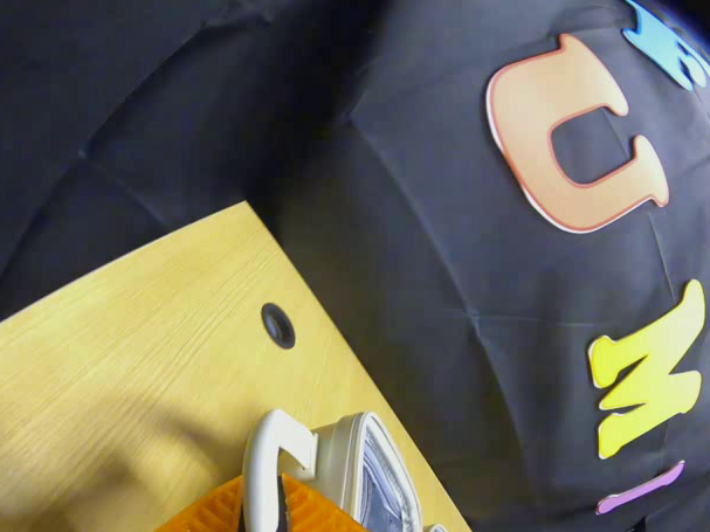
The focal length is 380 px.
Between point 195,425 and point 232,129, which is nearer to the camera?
point 195,425

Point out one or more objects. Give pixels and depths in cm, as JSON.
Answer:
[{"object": "table", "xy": [53, 412], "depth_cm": 10.2}]

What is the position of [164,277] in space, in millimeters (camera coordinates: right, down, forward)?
(-123, 6, 218)

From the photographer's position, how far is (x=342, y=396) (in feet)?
1.264

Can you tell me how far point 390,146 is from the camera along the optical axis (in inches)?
15.26

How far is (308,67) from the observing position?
352 mm

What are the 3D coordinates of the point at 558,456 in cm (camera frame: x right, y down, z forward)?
(41.5, 37.2, 54.1)

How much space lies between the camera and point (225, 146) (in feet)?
1.278

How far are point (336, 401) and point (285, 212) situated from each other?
0.247 metres

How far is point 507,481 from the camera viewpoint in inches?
22.56

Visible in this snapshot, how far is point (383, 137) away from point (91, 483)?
1.347 ft

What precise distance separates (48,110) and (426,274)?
48.2 centimetres

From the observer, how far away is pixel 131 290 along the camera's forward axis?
0.604ft

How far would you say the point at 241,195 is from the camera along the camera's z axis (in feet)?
1.369

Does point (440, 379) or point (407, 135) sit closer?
point (407, 135)

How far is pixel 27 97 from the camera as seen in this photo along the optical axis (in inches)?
9.16

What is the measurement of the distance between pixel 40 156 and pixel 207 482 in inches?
17.04
